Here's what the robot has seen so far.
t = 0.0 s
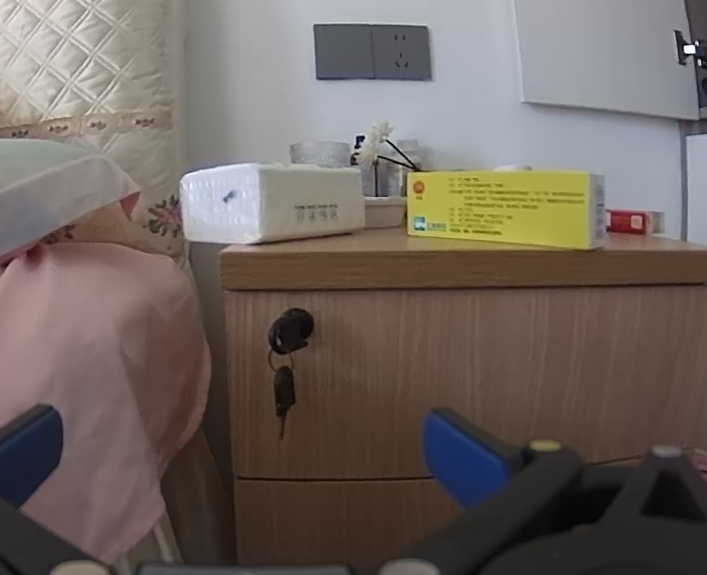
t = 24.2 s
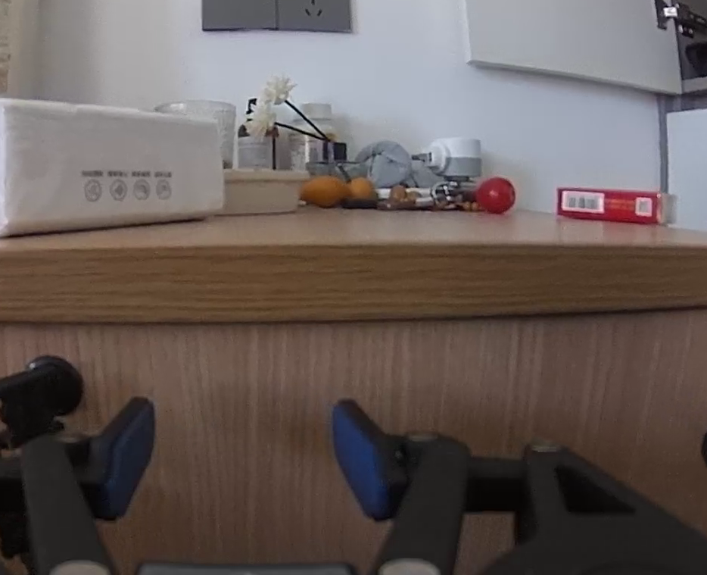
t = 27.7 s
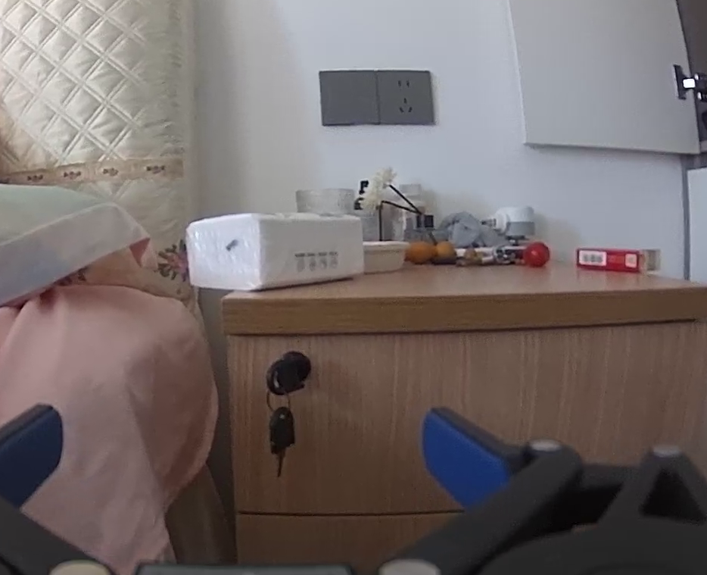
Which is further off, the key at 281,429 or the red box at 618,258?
the red box
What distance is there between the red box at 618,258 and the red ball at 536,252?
10.2cm
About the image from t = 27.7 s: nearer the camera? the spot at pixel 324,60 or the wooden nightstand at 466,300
the wooden nightstand at 466,300
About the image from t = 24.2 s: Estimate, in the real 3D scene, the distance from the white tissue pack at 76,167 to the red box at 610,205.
33.3cm
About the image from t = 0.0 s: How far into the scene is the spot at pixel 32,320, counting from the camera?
28.9cm
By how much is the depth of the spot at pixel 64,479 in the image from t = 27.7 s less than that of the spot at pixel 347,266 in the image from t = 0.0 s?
9.4cm
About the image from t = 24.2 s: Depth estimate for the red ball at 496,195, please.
41.9cm
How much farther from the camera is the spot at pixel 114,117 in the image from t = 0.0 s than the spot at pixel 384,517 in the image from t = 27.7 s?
20.8cm
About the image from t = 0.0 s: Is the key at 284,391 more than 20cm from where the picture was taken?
yes
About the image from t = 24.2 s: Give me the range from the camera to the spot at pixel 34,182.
19.0cm
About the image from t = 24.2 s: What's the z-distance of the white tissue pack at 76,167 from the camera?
20.8cm
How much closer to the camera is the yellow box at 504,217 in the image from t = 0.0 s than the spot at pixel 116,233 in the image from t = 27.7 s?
9.4cm
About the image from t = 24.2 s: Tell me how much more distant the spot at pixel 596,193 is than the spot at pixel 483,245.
19.3cm
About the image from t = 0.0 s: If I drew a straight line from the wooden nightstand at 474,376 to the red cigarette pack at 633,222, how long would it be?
26.3cm
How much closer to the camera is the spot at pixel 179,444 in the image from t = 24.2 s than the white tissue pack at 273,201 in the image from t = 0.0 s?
20.9cm
